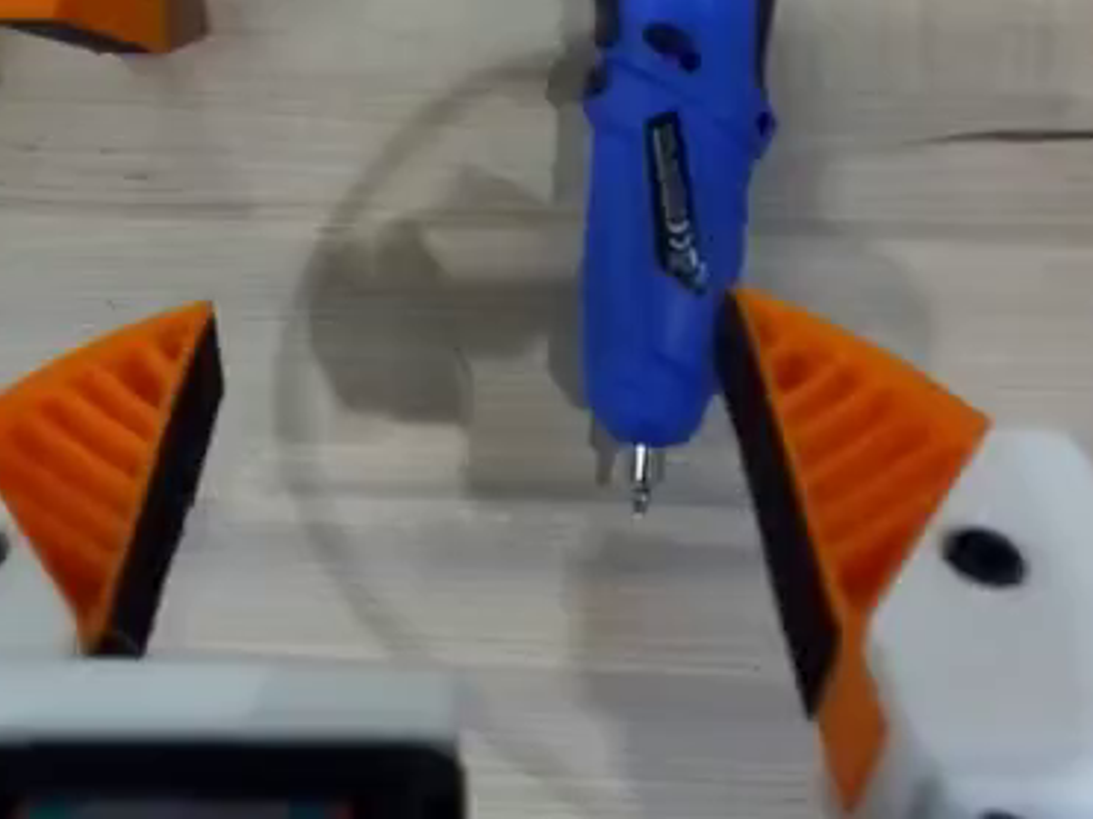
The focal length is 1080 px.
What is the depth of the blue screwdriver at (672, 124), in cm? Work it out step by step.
True size ≈ 5.3 cm
Edges: (587, 123), (769, 126)
Apparent size = √((769 − 587)² + (126 − 123)²) = 182 px
Depth = focal length × true size ÷ apparent size = 1080 × 5.3 ÷ 182 = 31.5 cm
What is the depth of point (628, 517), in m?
0.35
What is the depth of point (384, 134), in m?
0.35
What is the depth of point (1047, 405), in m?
0.34
